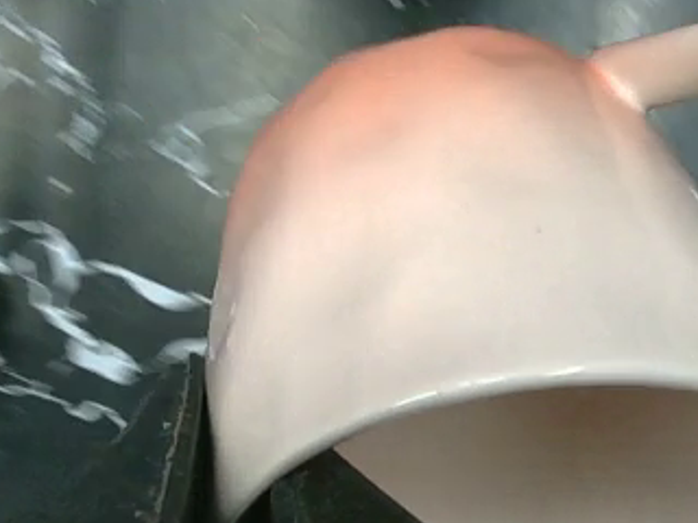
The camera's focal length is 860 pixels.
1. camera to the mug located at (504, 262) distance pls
roughly 9.8 centimeters
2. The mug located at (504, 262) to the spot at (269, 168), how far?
roughly 4.6 centimeters
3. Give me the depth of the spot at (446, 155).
roughly 11.1 centimeters
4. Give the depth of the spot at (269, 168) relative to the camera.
roughly 13.1 centimeters
